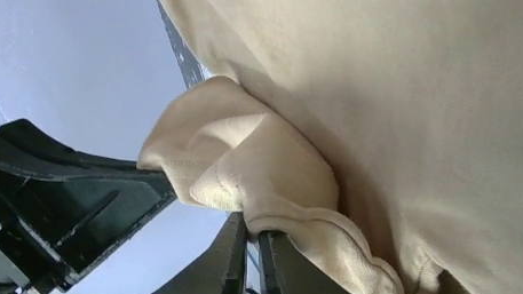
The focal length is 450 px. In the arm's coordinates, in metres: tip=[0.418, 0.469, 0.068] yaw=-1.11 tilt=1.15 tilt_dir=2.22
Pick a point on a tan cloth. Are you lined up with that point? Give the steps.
Tan cloth: at (417, 34)
Going straight down, the gripper lands at: (298, 198)
Error right in the image ≈ -0.002 m
Error up in the image ≈ 0.062 m
Image right, in the arm's axes = (cos(yaw), sin(yaw)) = (cos(-1.11), sin(-1.11)) = (0.445, -0.896)
Image up, in the arm's axes = (-sin(yaw), cos(yaw)) = (0.896, 0.445)
Move = error right × image right + error up × image up = -0.002 × (0.445, -0.896) + 0.062 × (0.896, 0.445) = (0.055, 0.029) m
Target = tip + move = (0.418, 0.469) + (0.055, 0.029) = (0.473, 0.498) m
Distance to move = √(0.055² + 0.029²) = 0.062 m
Lined up (within 0.02 m)? 0.062 ≥ 0.02, so no
